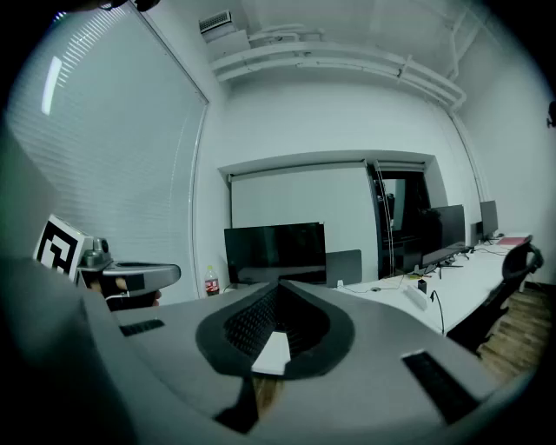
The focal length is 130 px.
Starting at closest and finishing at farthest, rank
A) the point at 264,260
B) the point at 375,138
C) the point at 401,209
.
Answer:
the point at 264,260, the point at 375,138, the point at 401,209

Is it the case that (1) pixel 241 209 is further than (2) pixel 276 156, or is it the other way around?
(1) pixel 241 209

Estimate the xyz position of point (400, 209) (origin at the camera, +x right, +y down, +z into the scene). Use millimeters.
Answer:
(1264, -101, 1100)

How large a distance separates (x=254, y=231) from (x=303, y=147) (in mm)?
799

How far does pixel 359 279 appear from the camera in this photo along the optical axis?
30.94 inches

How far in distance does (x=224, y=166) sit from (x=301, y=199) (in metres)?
0.783

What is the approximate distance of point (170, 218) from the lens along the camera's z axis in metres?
0.695

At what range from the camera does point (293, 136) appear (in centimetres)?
105.2

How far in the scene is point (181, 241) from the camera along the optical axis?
0.756 m

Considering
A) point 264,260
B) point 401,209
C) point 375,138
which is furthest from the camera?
point 401,209

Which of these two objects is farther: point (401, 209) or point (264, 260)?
point (401, 209)

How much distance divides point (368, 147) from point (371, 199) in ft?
1.504

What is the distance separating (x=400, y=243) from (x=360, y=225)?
1.895 feet

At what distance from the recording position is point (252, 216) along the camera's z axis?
3.959ft

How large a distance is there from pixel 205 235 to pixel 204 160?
628 mm

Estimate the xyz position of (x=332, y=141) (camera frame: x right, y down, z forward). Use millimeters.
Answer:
(447, -661, 987)

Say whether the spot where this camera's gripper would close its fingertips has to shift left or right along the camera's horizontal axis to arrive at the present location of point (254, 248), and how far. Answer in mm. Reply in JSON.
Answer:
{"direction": "left", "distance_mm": 157}

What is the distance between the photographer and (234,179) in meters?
1.288

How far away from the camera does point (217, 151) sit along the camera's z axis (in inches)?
45.47

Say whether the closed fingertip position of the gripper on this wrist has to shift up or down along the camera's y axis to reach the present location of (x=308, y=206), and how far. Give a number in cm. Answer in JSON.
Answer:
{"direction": "up", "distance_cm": 15.9}

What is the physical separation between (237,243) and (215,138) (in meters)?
1.065

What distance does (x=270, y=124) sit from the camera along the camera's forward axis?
1.107 m

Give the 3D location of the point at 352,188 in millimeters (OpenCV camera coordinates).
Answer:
(644, -271, 1071)

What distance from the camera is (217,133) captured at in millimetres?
1144

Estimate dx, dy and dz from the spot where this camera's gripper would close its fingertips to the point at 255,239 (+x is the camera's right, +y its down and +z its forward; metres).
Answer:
(-0.144, 0.078, 0.709)

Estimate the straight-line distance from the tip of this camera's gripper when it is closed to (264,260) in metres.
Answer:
0.731

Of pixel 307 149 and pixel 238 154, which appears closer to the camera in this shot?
pixel 307 149
